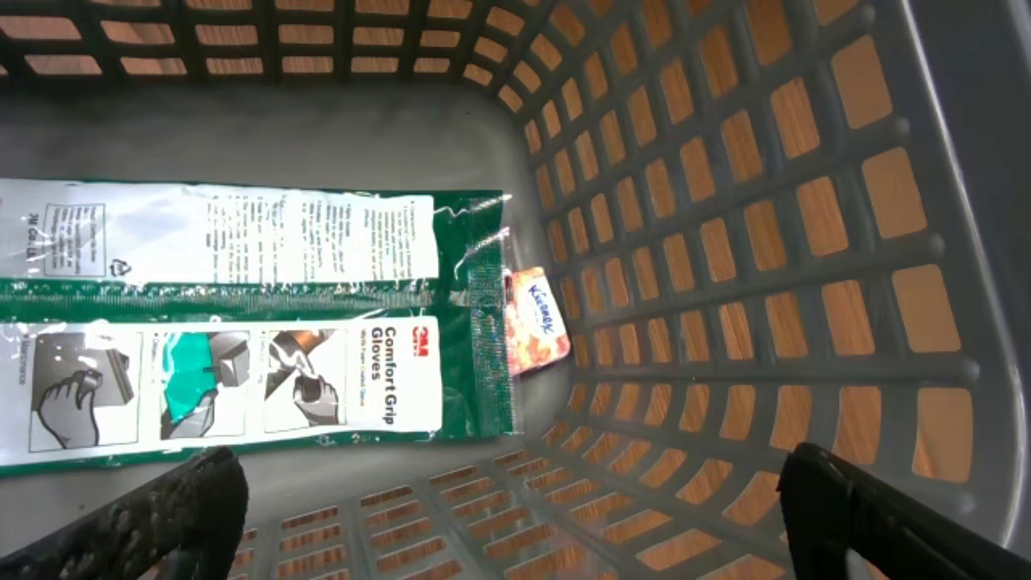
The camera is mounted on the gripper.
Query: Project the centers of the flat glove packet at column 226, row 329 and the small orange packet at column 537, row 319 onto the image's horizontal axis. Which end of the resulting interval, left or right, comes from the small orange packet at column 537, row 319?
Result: right
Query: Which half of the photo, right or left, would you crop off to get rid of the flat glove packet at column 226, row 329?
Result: left
